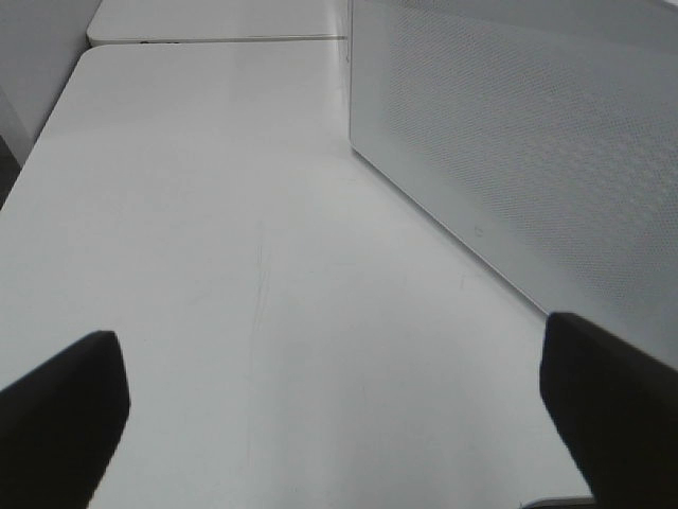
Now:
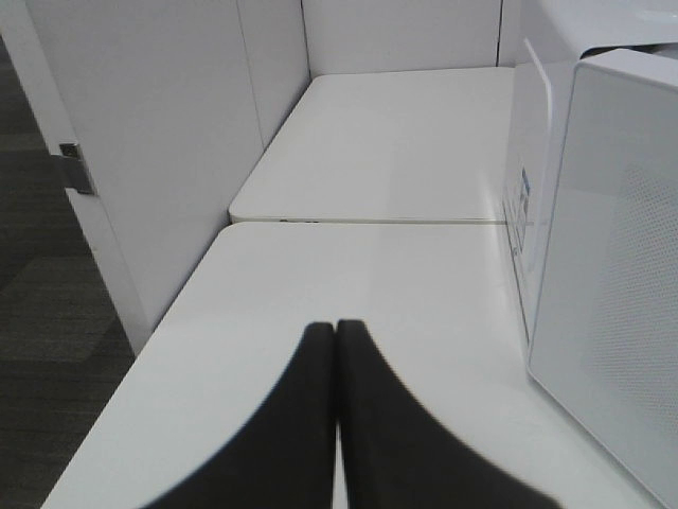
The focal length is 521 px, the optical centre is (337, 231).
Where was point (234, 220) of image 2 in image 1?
[94, 43]
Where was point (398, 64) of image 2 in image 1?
out of view
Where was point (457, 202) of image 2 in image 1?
[305, 20]
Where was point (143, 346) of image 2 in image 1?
[26, 158]
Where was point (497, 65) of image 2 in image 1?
out of view
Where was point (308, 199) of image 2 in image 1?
[167, 22]
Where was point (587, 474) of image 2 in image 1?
[384, 204]
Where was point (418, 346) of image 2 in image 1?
[271, 137]
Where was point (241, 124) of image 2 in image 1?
out of view
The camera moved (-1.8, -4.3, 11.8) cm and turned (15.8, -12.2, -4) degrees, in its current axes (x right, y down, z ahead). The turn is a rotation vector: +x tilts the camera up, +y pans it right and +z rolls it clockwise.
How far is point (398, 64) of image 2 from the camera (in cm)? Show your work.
In image 1: out of view, so can't triangulate
Depth by eye ≈ 106.8 cm
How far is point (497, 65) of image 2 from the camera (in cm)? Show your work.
In image 1: out of view, so can't triangulate
Depth by eye ≈ 103.4 cm
